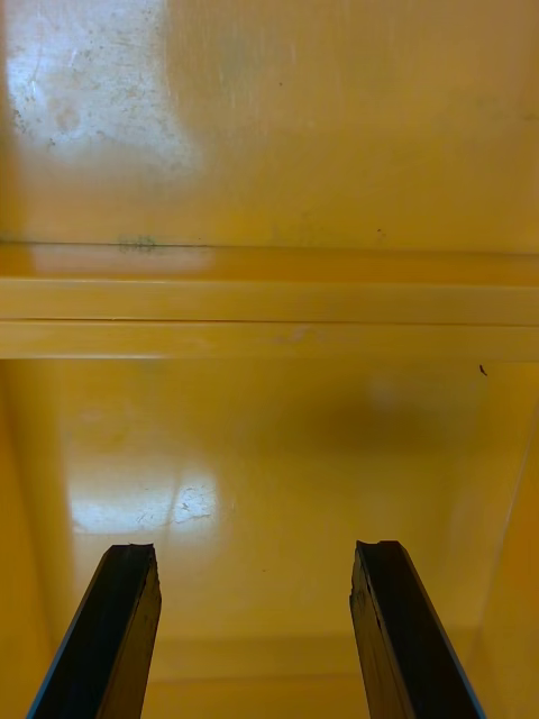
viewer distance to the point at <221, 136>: 20.0cm
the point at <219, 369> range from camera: 23.7cm
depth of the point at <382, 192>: 21.2cm
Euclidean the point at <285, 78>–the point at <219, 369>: 14.2cm
